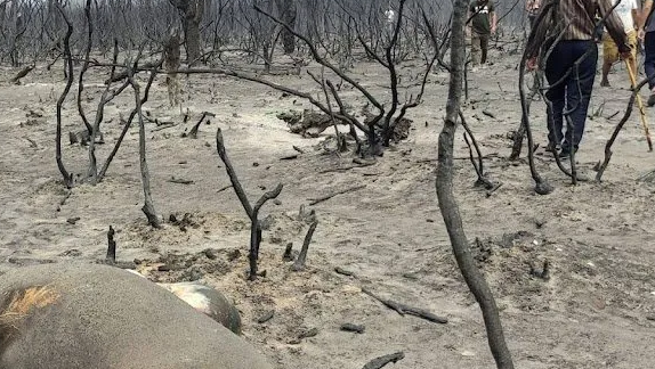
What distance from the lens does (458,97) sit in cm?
174

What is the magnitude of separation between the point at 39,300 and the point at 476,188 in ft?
13.3

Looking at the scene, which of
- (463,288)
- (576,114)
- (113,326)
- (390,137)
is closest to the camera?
(113,326)

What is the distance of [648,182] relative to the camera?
222 inches

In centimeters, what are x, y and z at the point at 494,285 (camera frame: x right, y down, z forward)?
(85, 52, 409)

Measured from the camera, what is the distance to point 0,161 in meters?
7.50

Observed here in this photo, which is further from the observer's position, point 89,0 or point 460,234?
point 89,0

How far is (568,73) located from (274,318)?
3.52m

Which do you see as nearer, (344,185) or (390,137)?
(344,185)

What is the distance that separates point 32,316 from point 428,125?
682cm

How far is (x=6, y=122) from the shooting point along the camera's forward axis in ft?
30.9

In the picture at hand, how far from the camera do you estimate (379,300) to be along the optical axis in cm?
391

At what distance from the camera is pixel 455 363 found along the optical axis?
3.24 metres

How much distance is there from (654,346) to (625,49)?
3.36m

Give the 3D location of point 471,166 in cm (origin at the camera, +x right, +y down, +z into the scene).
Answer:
(118, -14, 659)

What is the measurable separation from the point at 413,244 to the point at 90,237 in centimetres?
212

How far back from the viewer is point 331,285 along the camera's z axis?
400cm

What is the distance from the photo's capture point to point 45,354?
227 centimetres

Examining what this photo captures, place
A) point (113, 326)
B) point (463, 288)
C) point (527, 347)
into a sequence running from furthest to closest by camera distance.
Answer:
point (463, 288), point (527, 347), point (113, 326)

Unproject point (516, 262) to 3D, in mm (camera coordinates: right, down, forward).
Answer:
(1013, 427, 4314)

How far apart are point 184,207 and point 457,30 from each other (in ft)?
14.8

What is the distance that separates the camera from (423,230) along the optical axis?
5.21 m

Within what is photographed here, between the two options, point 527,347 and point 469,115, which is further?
point 469,115
